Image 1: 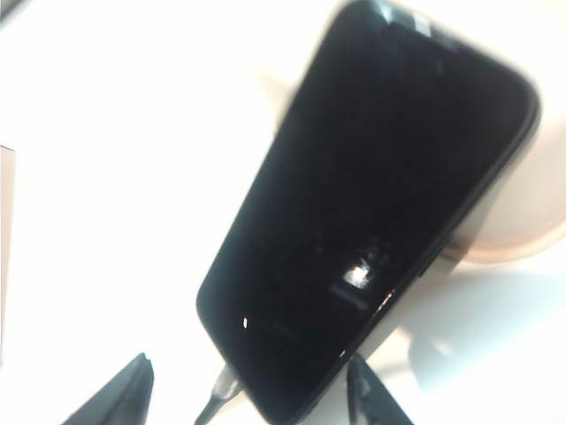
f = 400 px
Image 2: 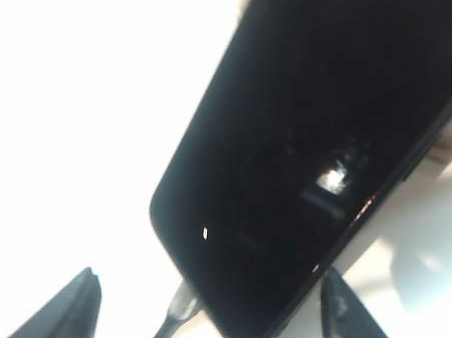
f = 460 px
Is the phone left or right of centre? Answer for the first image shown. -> right
